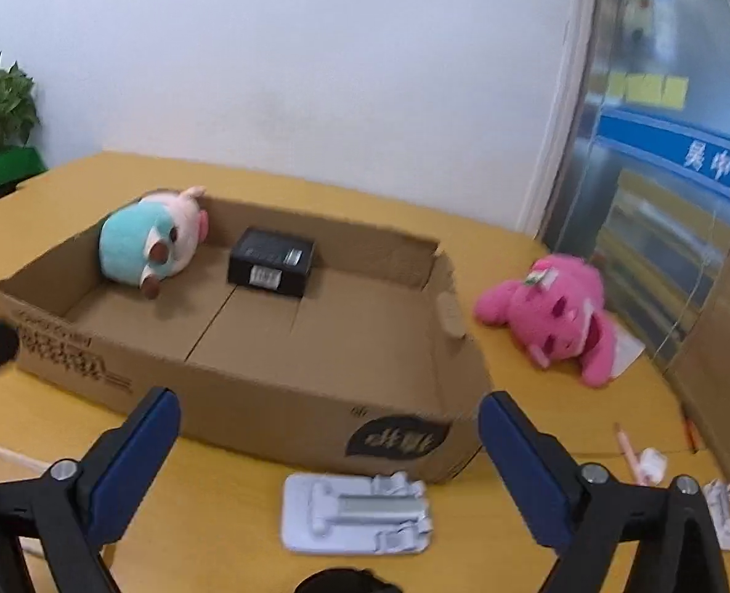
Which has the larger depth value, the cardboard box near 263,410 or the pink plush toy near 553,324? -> The farther one is the pink plush toy.
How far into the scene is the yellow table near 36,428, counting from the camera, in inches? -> Somewhere near 8.3 inches.
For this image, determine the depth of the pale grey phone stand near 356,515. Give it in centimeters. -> Approximately 23.4 centimeters.
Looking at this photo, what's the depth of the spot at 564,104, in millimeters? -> It's roughly 856 millimeters from the lens.
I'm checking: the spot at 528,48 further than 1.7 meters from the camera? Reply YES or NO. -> NO
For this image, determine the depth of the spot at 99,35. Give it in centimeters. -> It's about 73.5 centimeters away.
